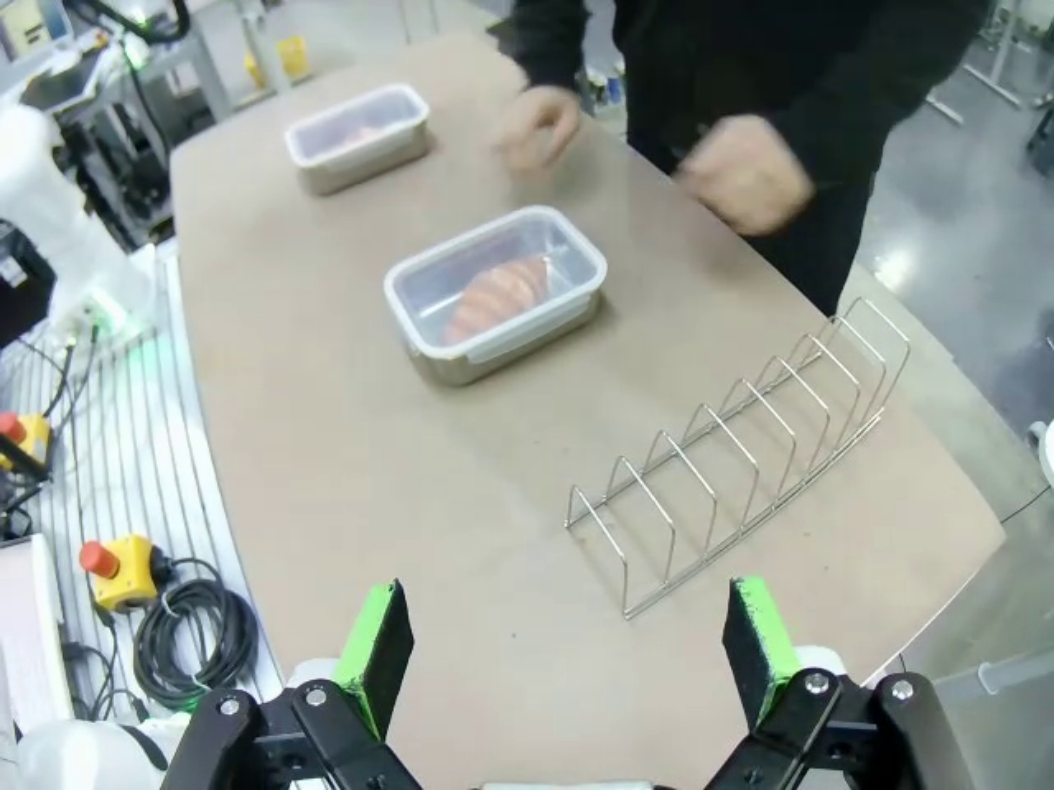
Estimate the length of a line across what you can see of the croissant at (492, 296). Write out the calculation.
Actual span ≈ 9.5 cm
Edge pixels: (452, 315), (545, 273)
Span in the image = √((545 - 452)² + (315 - 273)²) = 102 px
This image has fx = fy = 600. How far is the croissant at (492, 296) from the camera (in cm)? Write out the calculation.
Distance from the camera = focal length · actual span / span in the image = 600 · 9.5 / 102 = 55.9 cm
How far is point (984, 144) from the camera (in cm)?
188.2
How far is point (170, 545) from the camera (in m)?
0.67
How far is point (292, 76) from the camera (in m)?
2.73
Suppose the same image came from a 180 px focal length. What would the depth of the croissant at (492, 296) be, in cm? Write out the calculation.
Distance from the camera = focal length · actual span / span in the image = 180 · 9.5 / 102 = 16.8 cm
